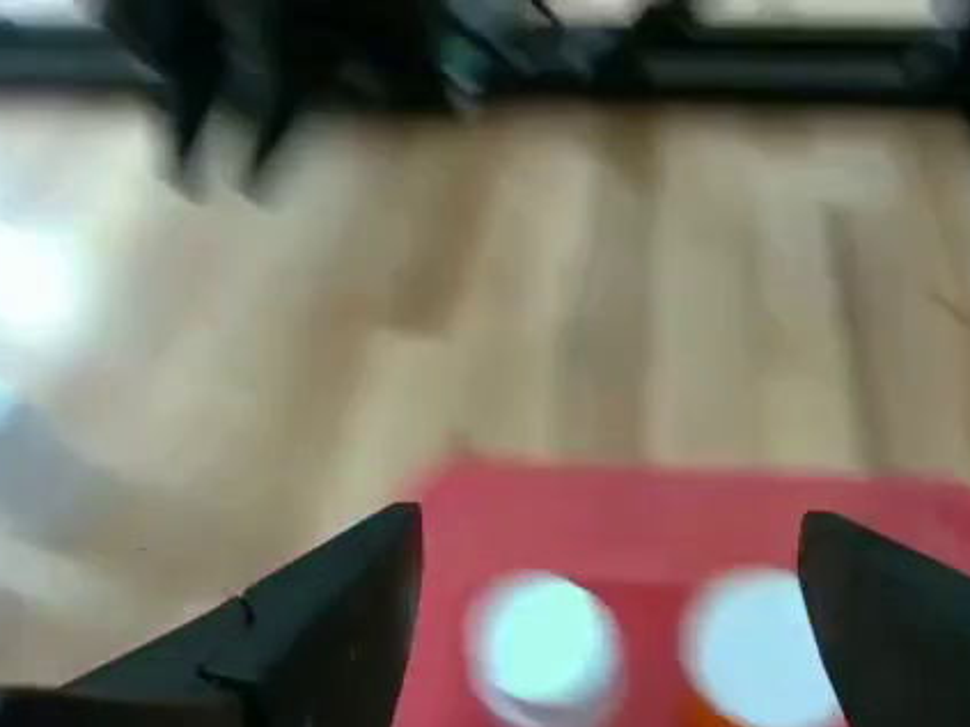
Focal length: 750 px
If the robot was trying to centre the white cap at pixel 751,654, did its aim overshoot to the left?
yes
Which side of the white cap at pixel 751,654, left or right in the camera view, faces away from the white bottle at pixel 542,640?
right
